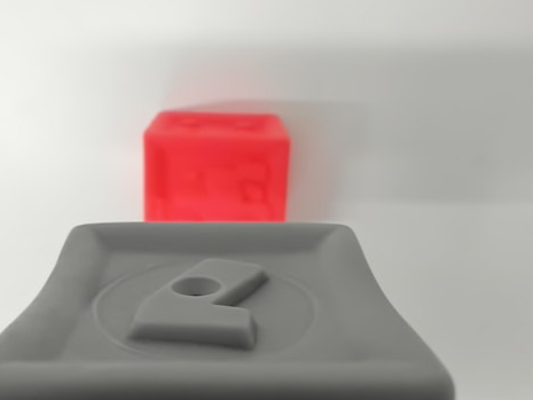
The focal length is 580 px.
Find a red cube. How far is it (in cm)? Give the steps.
Pixel: (214, 165)
Opposite edges: (144, 166), (287, 166)
Size in pixels = 287 − 144 = 143 px
Real size ≈ 5.2 cm
Distance = focal length × real size ÷ size in pixels = 580 × 5.2 ÷ 143 = 21.1 cm
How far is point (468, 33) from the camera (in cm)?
24.7
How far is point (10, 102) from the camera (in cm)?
25.6
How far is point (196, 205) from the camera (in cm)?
21.6
